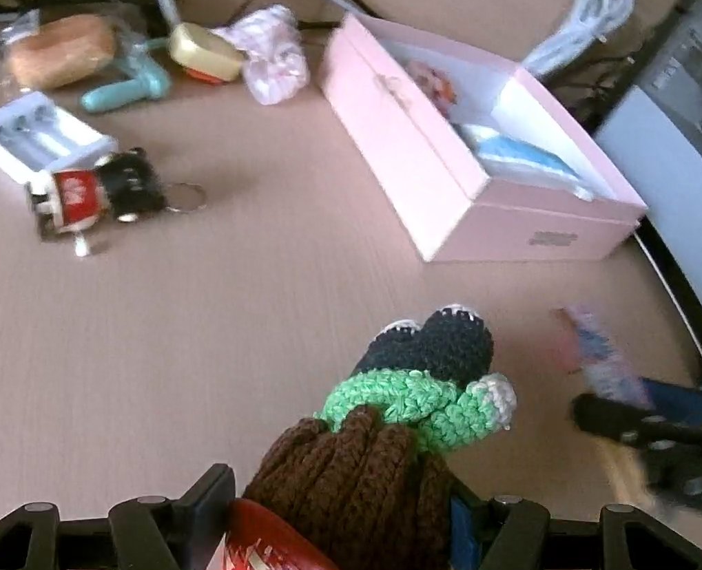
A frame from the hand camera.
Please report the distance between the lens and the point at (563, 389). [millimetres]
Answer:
Its depth is about 285 mm.
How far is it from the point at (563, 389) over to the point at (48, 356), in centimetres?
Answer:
Roughly 27.0 cm in a straight line.
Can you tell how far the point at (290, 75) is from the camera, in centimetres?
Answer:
That's 34.5 cm.
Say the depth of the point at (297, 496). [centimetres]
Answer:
Maybe 11.1 cm.
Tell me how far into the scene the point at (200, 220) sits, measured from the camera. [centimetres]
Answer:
25.4 cm from the camera.
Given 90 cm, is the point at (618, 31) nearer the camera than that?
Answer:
yes
